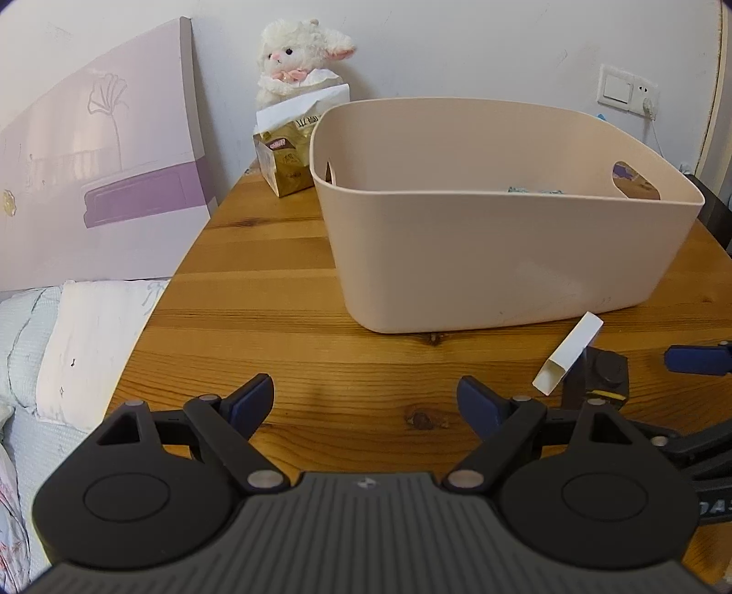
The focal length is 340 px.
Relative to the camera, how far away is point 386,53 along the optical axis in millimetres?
489

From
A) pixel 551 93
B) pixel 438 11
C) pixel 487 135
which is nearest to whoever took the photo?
pixel 487 135

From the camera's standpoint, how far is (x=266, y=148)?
0.373 meters

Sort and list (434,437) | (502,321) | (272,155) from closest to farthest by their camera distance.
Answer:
(434,437) → (502,321) → (272,155)

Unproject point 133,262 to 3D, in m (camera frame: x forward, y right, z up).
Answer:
(0.682, -0.563, 0.088)

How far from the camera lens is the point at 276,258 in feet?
1.038

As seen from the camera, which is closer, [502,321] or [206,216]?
[502,321]

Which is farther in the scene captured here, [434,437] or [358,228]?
[434,437]

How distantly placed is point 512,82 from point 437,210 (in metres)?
0.561

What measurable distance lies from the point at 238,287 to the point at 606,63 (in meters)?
0.762

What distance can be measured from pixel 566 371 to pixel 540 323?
0.223 feet

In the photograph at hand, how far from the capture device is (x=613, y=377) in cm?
15.2

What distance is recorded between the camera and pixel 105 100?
451mm

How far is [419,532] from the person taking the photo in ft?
0.153

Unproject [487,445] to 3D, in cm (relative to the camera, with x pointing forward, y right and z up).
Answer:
(7.3, 2.8, -3.5)

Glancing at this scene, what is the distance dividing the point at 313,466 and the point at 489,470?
5.66 inches

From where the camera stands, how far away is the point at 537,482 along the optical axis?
55 mm

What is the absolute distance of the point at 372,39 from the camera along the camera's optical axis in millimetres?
471

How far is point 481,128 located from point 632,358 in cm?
25.9

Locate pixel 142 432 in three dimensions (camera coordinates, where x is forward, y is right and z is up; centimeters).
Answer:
(7.1, -5.9, -3.5)

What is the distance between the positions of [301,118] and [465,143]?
0.693ft

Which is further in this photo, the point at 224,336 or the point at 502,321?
the point at 224,336

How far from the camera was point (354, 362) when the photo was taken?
230 millimetres
